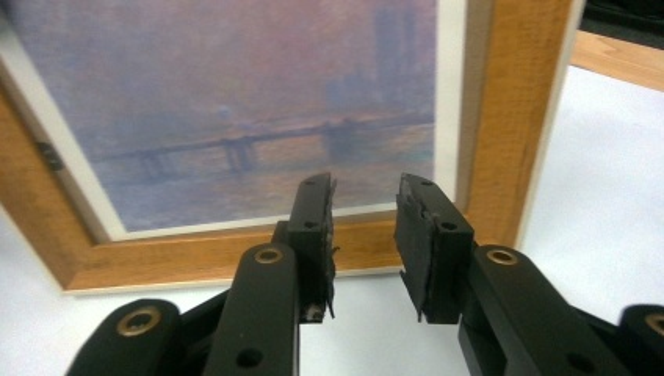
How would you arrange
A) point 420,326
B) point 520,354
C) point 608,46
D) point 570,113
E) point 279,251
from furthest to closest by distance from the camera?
1. point 608,46
2. point 570,113
3. point 420,326
4. point 279,251
5. point 520,354

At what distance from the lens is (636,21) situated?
142.4cm

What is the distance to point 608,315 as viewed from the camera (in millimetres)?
168

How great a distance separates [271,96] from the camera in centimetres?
15.2

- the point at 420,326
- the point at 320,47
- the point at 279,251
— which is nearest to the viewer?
the point at 279,251

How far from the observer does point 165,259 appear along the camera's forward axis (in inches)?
7.64

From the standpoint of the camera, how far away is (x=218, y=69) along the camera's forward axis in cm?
14.7

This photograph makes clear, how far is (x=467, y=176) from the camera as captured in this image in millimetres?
157

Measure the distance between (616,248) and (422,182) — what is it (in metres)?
0.160

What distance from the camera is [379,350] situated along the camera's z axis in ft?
0.547

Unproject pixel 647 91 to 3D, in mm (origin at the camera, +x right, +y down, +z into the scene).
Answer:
(241, -73, 258)

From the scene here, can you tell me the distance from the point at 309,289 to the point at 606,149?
0.249 m

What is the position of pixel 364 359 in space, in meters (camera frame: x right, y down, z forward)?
(0.016, 0.084, 0.165)

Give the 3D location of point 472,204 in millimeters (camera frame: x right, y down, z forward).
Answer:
(67, 8, 163)

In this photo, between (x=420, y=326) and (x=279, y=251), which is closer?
(x=279, y=251)

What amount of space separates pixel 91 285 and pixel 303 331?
12.3cm

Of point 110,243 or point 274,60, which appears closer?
point 274,60

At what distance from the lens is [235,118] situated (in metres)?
0.158

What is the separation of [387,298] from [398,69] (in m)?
0.115

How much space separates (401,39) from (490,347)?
0.113 metres

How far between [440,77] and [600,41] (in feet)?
1.009

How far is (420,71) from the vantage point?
140 millimetres

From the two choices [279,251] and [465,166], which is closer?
[279,251]
